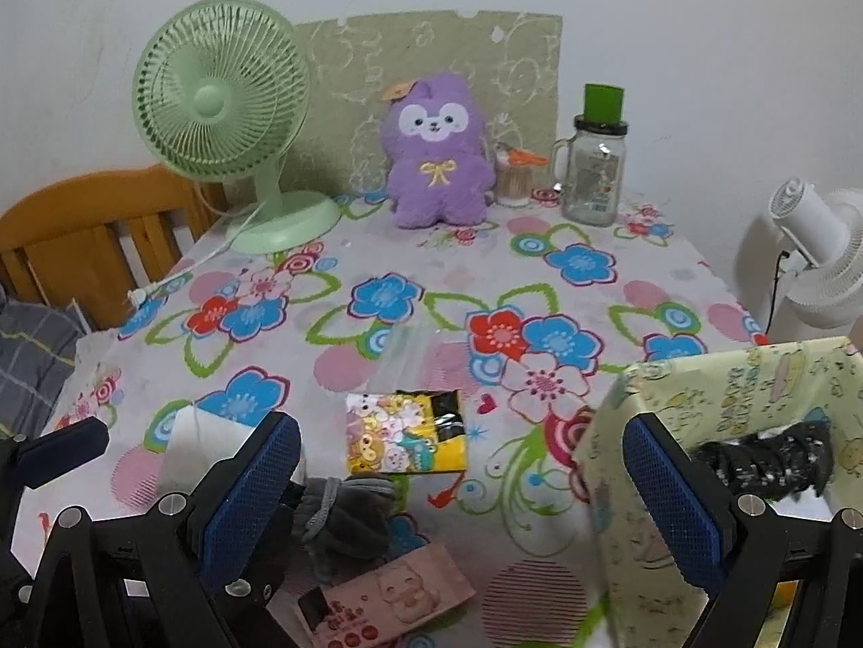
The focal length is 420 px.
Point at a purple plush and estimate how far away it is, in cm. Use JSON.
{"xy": [432, 130], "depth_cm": 49.7}
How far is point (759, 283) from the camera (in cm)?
78.0
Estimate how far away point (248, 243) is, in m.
0.490
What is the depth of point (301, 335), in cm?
36.1
